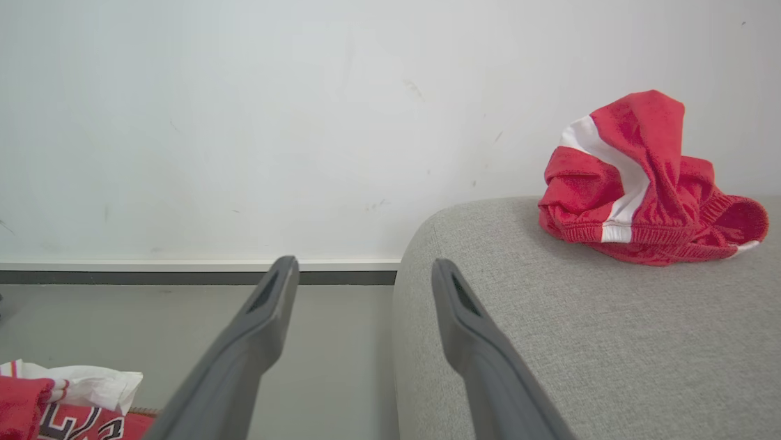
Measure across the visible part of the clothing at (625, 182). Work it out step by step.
Actual size ≈ 14.7 cm
Edges: (577, 120), (687, 261)
Apparent size = √((687 - 577)² + (261 - 120)²) = 179 px
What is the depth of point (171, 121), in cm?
60.7
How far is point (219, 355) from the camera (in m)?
0.073
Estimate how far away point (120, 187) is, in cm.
68.2
